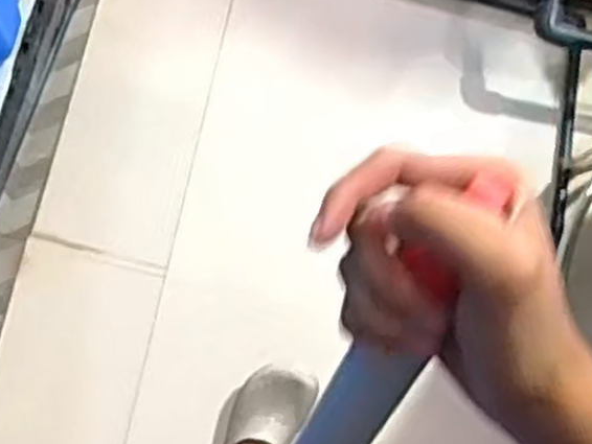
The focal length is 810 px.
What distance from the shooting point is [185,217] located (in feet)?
4.383

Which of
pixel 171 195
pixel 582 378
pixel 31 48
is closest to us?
pixel 582 378

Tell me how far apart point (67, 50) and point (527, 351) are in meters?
1.177

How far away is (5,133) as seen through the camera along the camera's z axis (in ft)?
3.727

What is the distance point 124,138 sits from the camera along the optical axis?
133.6 cm

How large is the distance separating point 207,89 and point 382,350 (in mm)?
1107

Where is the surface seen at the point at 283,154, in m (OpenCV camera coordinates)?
(-0.023, -0.119, 1.417)

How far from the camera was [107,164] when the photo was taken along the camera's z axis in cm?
131.6

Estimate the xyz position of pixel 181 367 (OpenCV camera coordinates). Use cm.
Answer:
(-18.4, 22.9, 130.0)

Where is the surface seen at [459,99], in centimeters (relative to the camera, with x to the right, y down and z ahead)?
(27.2, -21.0, 141.9)

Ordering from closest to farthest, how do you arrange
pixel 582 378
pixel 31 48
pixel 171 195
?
pixel 582 378 < pixel 31 48 < pixel 171 195

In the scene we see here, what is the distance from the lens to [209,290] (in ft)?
4.405

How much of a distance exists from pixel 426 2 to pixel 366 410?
1.196 metres

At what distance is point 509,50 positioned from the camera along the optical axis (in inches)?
56.65

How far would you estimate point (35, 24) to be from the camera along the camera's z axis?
118.9 centimetres

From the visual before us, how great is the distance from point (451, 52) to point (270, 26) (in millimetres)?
312

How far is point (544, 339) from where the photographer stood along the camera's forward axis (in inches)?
11.35

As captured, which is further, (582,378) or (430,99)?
(430,99)

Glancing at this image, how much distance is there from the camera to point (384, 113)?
143.6 centimetres

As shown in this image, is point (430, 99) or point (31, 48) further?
point (430, 99)

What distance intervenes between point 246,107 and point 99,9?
1.009ft

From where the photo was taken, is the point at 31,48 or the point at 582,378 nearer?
the point at 582,378

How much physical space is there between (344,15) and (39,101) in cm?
55.2
